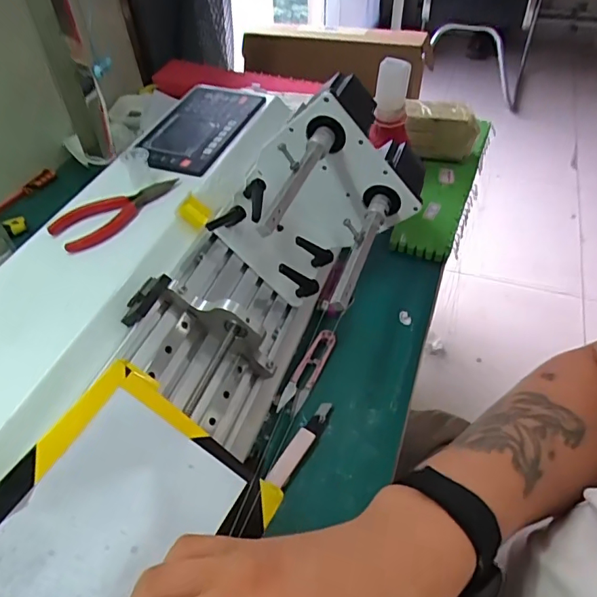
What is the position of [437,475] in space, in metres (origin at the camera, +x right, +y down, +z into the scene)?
(0.085, 0.109, 0.298)

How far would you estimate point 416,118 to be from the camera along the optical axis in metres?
0.682

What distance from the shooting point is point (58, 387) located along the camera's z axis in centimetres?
34.0

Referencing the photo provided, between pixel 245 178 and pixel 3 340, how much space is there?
0.249 metres

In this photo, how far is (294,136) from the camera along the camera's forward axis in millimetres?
444

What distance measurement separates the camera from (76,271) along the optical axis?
40.5 cm

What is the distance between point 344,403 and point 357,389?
0.066 feet

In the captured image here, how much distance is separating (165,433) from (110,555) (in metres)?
0.073

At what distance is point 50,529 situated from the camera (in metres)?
0.272

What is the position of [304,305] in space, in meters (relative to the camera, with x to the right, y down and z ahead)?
(0.006, 0.007, 0.491)

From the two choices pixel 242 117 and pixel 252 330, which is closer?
pixel 252 330

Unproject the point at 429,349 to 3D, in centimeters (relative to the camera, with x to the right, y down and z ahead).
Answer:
(38.2, 14.7, 141.8)

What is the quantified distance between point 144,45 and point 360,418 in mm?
778

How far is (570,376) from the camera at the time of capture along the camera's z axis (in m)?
0.385

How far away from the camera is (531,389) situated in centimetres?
37.2

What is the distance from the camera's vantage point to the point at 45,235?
428mm

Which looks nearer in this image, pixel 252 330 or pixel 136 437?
pixel 136 437

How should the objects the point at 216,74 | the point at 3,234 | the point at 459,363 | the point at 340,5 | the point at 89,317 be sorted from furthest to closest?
the point at 340,5, the point at 459,363, the point at 216,74, the point at 3,234, the point at 89,317

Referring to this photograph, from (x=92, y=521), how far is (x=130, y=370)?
9.0 cm

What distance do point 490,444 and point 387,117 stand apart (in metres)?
0.399

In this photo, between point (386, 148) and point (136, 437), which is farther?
point (386, 148)

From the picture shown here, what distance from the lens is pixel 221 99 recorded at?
0.583m

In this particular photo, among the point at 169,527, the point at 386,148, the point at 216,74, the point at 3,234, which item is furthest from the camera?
the point at 216,74
